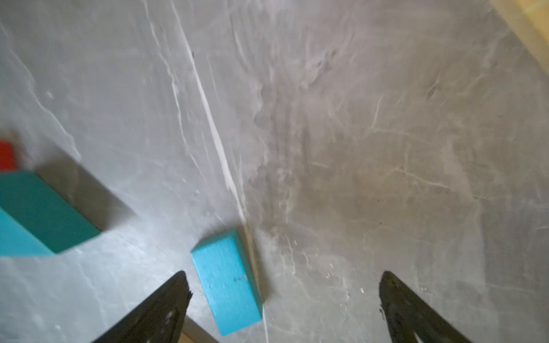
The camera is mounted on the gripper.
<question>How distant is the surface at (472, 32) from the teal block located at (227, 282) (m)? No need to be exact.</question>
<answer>Approximately 0.26 m</answer>
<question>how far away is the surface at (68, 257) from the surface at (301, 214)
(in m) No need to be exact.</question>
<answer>Approximately 0.17 m</answer>
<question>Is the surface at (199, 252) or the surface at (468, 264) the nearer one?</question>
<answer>The surface at (199, 252)</answer>
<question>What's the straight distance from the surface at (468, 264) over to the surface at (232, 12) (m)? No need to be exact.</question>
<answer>Approximately 0.27 m</answer>
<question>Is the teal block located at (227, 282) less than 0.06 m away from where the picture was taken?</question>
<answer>No</answer>
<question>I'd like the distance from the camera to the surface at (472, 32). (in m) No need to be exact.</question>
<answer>Approximately 0.16 m</answer>
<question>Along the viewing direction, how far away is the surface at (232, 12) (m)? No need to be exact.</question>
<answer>Approximately 0.14 m</answer>
